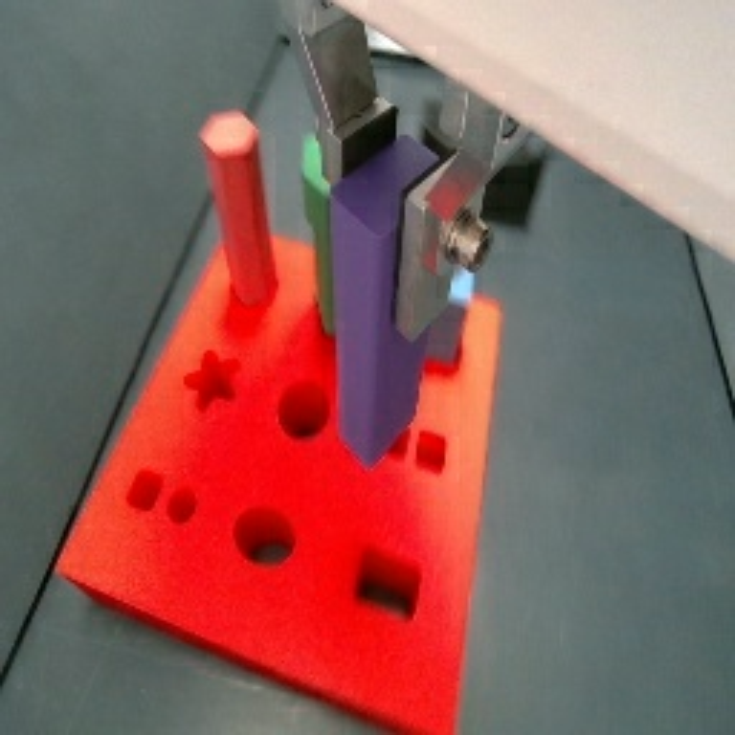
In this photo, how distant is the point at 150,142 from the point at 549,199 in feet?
1.350

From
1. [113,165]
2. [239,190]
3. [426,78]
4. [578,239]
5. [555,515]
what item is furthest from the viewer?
[426,78]

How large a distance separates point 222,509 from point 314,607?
0.235ft

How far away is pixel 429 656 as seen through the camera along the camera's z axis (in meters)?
0.240

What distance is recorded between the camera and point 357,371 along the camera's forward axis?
169 mm

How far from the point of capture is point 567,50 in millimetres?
61

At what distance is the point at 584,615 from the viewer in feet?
0.981

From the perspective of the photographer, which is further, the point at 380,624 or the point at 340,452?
the point at 340,452

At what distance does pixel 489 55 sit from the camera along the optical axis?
0.067m

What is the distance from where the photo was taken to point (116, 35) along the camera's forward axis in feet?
1.348

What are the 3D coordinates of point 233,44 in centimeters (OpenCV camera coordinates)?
(-15.0, -29.4, 53.5)

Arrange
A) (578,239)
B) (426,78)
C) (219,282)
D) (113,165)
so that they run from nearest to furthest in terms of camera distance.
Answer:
(219,282), (113,165), (578,239), (426,78)

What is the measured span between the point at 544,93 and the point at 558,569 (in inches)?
11.98

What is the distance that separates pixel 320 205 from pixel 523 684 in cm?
25.3

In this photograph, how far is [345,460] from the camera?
289 mm

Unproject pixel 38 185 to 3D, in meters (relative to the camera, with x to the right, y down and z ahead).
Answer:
(-0.242, -0.105, 0.336)

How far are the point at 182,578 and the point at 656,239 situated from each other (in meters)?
0.502

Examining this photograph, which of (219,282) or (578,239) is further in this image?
(578,239)

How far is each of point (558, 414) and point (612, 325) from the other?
102 millimetres

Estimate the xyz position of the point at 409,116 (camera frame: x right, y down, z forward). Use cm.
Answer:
(6.2, -23.5, 55.1)

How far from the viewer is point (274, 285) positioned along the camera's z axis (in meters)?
0.347

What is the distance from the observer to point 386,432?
0.193m

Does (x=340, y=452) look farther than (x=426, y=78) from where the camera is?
No
